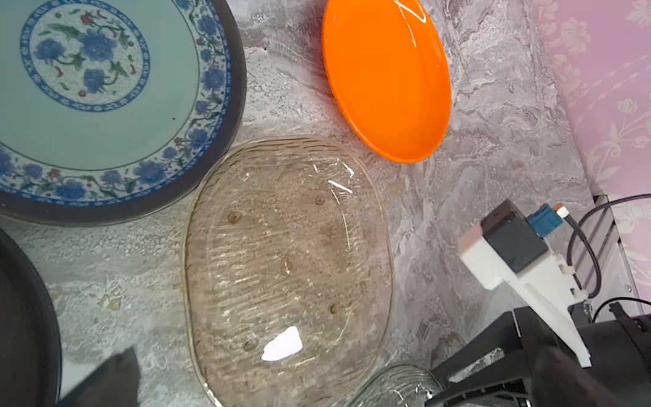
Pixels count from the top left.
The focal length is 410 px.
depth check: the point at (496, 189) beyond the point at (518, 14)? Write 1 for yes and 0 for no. 0
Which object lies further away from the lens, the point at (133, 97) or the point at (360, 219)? point at (360, 219)
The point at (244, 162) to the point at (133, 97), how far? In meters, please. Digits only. 0.069
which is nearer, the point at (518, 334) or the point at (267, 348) point at (267, 348)
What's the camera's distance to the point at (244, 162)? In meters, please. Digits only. 0.244
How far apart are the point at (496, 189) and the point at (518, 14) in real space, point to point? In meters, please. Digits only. 0.257
